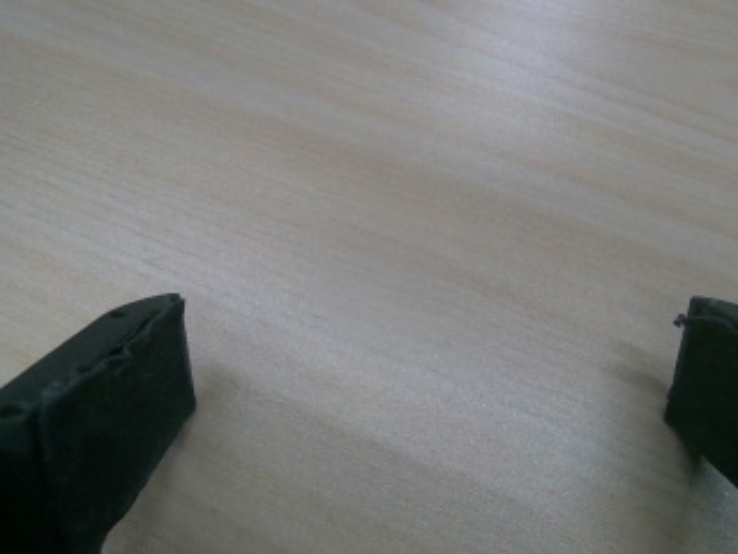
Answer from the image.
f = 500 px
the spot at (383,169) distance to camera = 0.125 meters
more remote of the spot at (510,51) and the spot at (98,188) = the spot at (510,51)
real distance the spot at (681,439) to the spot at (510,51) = 0.110 meters
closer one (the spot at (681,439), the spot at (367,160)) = the spot at (681,439)
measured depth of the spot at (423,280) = 0.111 meters
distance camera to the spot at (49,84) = 0.139 meters
